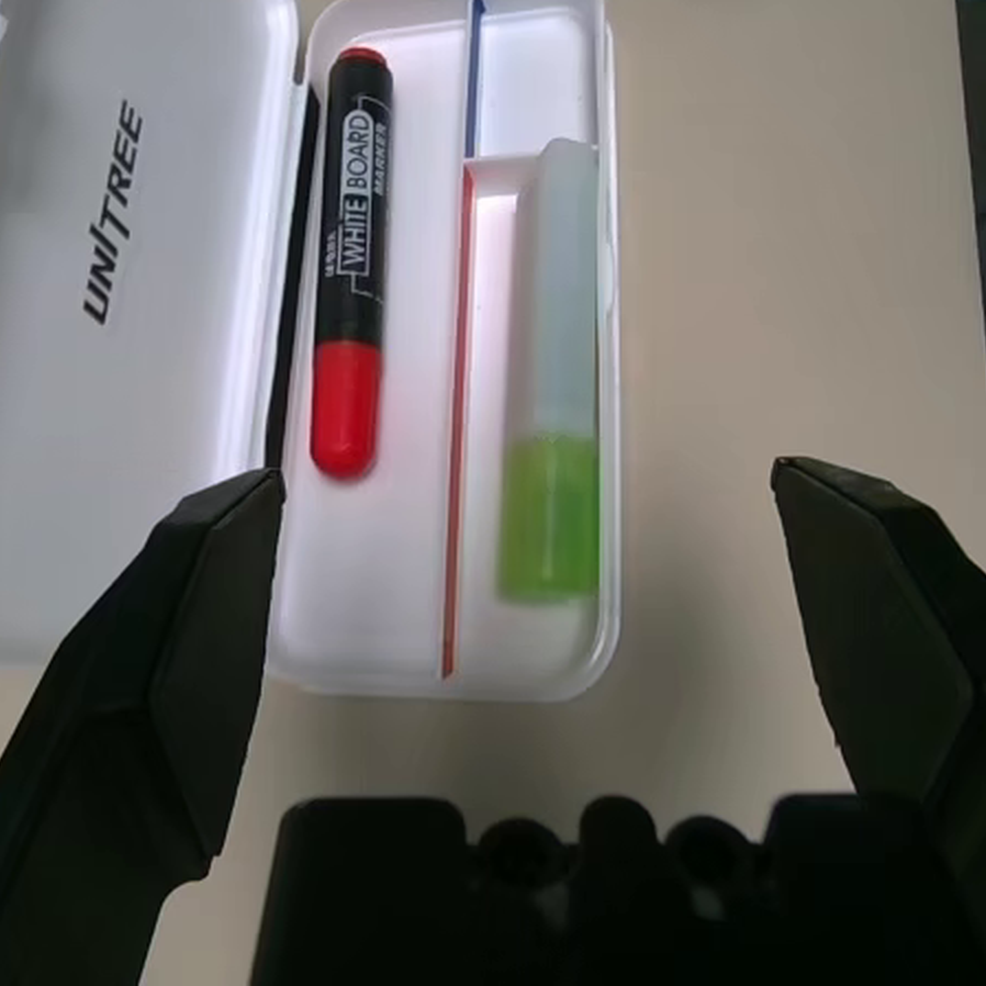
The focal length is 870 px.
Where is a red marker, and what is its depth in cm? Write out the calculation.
Location: (359, 86)
Opposite edges: (320, 261), (384, 263)
Apparent size = sqrt((384 - 320)**2 + (263 - 261)**2) = 64 px
True size ~ 1.6 cm
Depth = focal length * true size / apparent size = 870 * 1.6 / 64 = 21.8 cm
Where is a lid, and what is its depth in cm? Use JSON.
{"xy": [75, 365], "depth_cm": 17.6}
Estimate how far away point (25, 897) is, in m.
0.066
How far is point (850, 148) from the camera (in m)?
0.220
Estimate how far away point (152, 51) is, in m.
0.204
